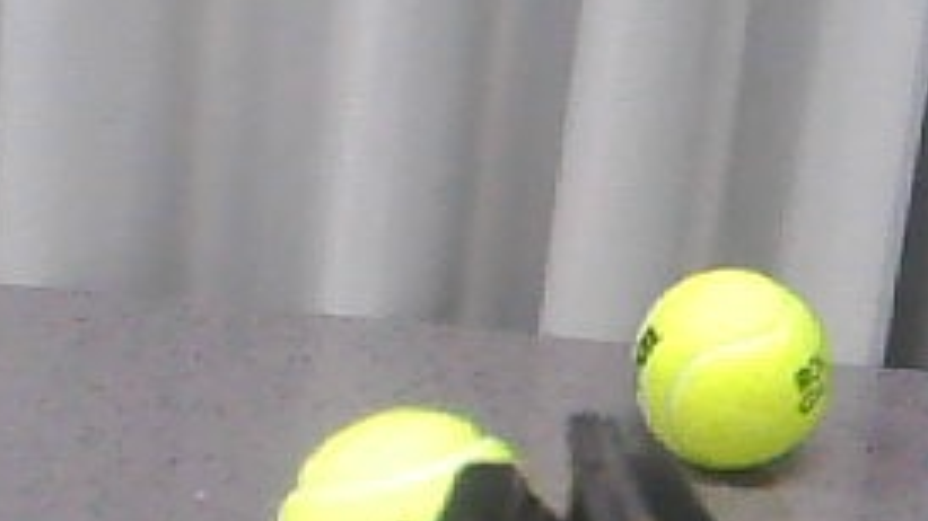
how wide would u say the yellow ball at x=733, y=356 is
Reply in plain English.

The true width of the yellow ball at x=733, y=356 is 6.5 centimeters.

